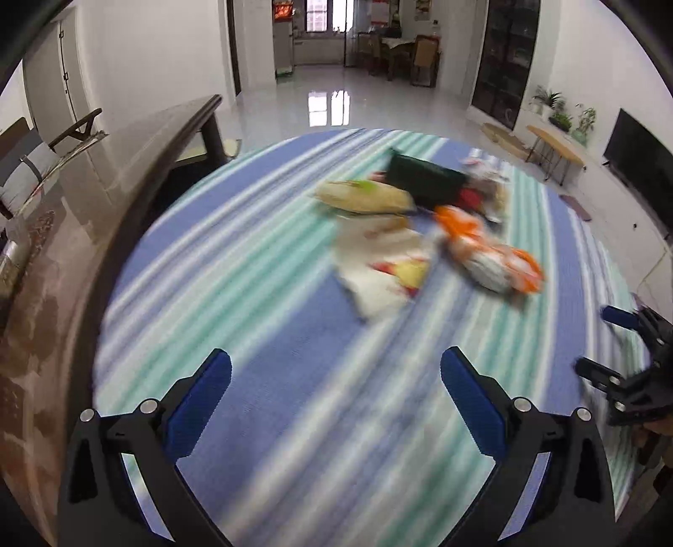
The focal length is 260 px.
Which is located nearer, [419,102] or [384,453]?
[384,453]

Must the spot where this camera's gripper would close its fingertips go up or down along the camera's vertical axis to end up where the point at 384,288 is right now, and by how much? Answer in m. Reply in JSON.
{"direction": "up", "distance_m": 0.030}

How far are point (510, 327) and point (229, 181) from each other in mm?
349

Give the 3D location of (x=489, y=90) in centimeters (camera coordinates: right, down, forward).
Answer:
(167.0, -208.7, 185.2)

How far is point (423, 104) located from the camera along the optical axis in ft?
7.199

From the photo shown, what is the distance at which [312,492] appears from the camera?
10.9 cm

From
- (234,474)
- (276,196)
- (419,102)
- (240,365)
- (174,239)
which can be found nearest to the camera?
(234,474)

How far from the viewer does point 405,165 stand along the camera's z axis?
0.222 metres

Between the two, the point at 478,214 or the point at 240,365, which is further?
the point at 478,214

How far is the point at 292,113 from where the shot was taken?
5.963 feet

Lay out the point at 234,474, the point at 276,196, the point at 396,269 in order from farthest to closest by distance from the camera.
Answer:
the point at 276,196 > the point at 396,269 > the point at 234,474

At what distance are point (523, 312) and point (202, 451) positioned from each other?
267mm

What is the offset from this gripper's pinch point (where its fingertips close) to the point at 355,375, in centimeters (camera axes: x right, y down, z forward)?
(1.2, 2.5, 2.5)

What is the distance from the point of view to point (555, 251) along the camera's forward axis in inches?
9.06

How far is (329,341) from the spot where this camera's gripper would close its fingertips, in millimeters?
40

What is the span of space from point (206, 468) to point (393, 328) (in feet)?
0.521

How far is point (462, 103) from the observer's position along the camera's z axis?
252.5 cm

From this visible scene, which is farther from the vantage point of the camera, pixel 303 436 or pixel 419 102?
pixel 419 102

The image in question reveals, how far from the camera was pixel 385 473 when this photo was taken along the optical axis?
117mm

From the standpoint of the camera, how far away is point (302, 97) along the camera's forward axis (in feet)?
7.203

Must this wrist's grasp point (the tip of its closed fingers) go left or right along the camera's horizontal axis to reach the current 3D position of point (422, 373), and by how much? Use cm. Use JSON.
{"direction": "right", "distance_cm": 5.7}

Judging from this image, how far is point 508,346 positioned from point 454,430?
0.081 m

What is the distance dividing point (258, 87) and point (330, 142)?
356.8 cm

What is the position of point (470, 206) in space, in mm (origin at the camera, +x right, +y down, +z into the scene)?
(144, -81, 242)

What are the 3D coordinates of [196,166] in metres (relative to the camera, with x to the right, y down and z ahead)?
(-0.437, -0.359, 0.658)

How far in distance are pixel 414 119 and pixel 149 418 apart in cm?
237.1

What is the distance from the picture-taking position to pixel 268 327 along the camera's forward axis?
17.6 cm
